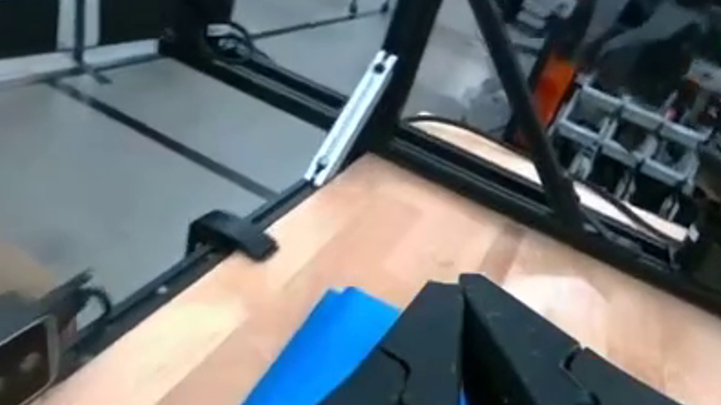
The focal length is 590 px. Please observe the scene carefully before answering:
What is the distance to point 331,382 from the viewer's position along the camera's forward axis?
0.329 m

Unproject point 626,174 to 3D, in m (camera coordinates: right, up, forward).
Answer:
(0.983, 0.104, 2.118)

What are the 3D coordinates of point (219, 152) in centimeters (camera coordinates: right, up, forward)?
(-53.1, 19.2, 230.2)

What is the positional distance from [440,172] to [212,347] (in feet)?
1.116

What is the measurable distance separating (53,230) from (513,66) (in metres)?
1.522

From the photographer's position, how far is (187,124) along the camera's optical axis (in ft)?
7.929

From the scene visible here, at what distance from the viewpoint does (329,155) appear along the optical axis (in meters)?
0.562

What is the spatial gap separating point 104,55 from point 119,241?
1364mm

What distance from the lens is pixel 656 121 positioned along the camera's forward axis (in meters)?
2.026

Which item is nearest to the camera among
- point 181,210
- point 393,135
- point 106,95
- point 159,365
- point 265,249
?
point 159,365

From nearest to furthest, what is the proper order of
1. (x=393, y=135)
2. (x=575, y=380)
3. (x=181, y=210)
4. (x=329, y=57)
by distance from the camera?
1. (x=575, y=380)
2. (x=393, y=135)
3. (x=181, y=210)
4. (x=329, y=57)

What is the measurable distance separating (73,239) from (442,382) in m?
1.790

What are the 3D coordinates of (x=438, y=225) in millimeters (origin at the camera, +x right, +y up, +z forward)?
(74, -21, 550)

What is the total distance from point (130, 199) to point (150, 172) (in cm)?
18.9

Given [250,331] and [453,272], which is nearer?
[250,331]

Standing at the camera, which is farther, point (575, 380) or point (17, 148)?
point (17, 148)

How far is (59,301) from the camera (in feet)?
0.954

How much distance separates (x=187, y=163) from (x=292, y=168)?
0.397 m

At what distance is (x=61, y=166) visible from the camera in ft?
6.390

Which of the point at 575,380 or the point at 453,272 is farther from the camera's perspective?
the point at 453,272

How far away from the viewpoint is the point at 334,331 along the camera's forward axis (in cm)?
36.0

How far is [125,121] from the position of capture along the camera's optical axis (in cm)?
231.3

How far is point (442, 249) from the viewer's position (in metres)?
0.517
